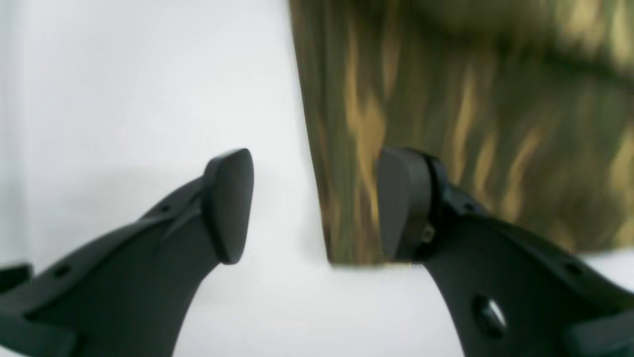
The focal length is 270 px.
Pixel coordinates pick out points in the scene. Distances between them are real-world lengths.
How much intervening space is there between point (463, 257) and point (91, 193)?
0.282 meters

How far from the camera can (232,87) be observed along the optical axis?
0.642 ft

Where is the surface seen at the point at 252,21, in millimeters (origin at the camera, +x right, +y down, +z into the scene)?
(-50, -114, 191)

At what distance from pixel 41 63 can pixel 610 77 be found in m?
0.433

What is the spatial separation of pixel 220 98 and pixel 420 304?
0.645 feet

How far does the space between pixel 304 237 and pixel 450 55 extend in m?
0.149

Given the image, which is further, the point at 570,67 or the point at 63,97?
the point at 63,97

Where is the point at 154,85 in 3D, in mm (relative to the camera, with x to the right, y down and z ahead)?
(-132, -76, 211)

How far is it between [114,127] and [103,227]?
85mm

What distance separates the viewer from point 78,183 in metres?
0.231

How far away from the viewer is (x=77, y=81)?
0.231 metres

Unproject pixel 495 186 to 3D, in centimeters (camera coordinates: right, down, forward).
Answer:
(10.2, 0.3, 15.9)

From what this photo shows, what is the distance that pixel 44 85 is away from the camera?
9.44 inches

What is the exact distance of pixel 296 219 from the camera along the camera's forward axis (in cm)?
18.7

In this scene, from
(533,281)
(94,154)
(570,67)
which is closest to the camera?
(533,281)

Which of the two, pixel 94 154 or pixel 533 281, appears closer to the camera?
pixel 533 281

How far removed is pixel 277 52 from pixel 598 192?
0.704ft

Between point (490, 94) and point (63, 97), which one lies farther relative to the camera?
point (63, 97)

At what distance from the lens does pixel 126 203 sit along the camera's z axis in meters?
0.219

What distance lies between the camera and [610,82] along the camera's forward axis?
0.489 feet

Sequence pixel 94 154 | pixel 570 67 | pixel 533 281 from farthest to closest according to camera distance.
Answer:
1. pixel 94 154
2. pixel 570 67
3. pixel 533 281

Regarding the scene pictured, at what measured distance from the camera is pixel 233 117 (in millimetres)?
196

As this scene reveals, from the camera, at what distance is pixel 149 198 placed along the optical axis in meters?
0.214
